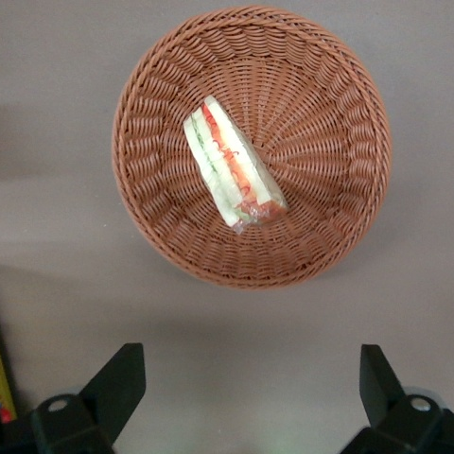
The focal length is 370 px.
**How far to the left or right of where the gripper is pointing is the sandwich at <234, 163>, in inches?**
Left: 1.3 inches

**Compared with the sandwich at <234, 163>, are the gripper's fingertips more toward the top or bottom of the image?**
Bottom

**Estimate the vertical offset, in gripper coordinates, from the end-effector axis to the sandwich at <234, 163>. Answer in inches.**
Up: 3.4 inches

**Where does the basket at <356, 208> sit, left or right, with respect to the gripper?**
Right

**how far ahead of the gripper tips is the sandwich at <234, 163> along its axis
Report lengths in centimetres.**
19.6 centimetres

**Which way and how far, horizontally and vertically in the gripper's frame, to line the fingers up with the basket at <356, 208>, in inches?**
Right: 3.8 inches; up: 1.4 inches

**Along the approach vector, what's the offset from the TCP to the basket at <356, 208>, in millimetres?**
256 millimetres

